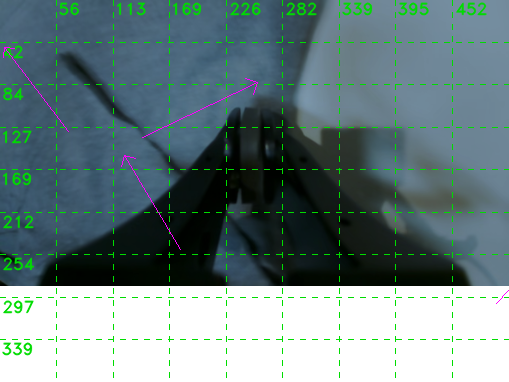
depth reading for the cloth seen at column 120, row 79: 14.9 centimeters.
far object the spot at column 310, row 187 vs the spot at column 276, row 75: The spot at column 276, row 75.
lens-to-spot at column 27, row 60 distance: 16.8 centimeters.
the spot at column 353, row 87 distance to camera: 11.5 centimeters.
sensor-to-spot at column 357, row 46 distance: 11.1 centimeters.
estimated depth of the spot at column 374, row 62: 11.0 centimeters.
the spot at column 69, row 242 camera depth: 19.2 centimeters.
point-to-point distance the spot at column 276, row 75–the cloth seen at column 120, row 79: 10.8 centimeters.
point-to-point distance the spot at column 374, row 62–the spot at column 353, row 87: 1.5 centimeters.
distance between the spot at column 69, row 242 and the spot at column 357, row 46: 27.1 centimeters.
